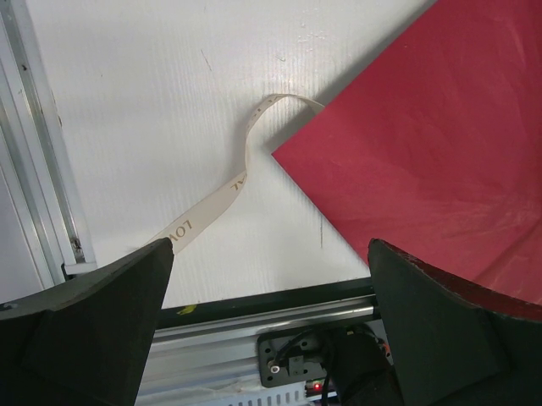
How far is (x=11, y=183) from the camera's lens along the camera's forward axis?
273 millimetres

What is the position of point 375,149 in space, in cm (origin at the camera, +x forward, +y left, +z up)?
(29.3, -9.1, 5.2)

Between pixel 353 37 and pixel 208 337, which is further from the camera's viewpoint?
pixel 208 337

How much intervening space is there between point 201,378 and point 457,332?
0.34 m

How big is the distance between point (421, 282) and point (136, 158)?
241mm

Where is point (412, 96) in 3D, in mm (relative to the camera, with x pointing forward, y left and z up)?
(282, -119, 96)

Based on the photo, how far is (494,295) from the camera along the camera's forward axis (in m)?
0.08

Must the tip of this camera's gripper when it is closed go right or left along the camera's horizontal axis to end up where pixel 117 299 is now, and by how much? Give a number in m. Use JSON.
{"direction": "left", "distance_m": 0.044}

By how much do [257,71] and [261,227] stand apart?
135 millimetres

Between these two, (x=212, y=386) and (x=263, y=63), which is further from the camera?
(x=212, y=386)

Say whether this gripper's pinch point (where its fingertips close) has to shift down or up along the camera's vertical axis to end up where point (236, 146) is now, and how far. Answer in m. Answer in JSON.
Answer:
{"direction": "up", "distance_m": 0.069}

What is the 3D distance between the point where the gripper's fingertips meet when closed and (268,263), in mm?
179

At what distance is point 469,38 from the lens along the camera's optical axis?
0.898 ft

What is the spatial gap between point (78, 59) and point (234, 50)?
114 millimetres

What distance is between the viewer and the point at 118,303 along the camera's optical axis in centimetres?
9.8

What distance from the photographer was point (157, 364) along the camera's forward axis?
0.34m

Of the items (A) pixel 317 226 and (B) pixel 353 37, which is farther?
(A) pixel 317 226

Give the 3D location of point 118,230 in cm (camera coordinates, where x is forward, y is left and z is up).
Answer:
(28.9, 13.5, -1.9)

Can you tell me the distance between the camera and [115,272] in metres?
0.10

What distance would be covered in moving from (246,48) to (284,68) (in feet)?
0.11

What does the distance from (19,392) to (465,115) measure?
0.34 metres

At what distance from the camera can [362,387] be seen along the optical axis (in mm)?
309

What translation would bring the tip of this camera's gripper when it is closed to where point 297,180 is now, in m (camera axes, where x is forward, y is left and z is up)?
(0.143, -0.023, 0.041)

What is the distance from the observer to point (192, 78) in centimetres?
25.6

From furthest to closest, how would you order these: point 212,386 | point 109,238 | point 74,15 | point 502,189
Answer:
point 212,386, point 502,189, point 109,238, point 74,15

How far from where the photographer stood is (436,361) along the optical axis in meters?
0.09

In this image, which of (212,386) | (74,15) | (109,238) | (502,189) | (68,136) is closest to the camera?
(74,15)
